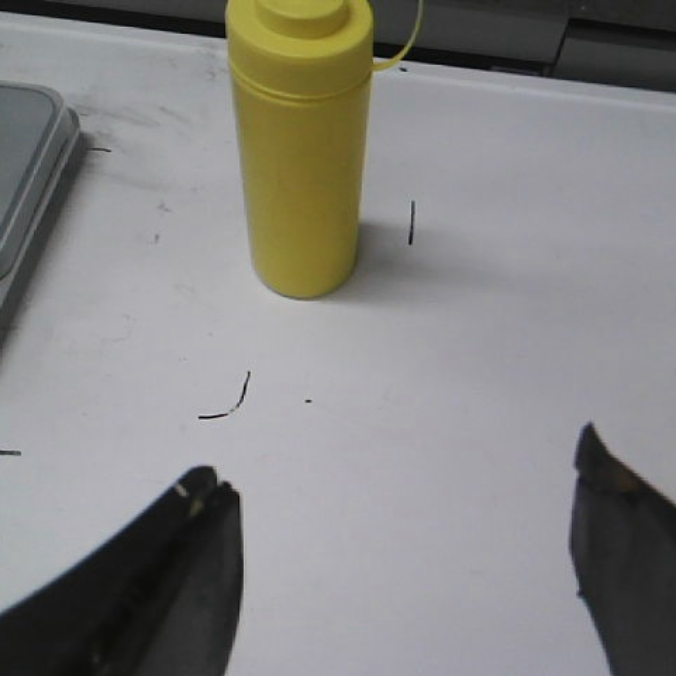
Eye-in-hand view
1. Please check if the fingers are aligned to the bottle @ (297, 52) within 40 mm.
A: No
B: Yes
A
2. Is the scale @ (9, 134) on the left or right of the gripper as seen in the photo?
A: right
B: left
B
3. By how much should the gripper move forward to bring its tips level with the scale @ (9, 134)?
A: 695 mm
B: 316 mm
B
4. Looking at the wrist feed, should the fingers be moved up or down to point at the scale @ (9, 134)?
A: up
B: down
A
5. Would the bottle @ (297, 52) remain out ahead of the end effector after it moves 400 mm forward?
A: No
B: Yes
A
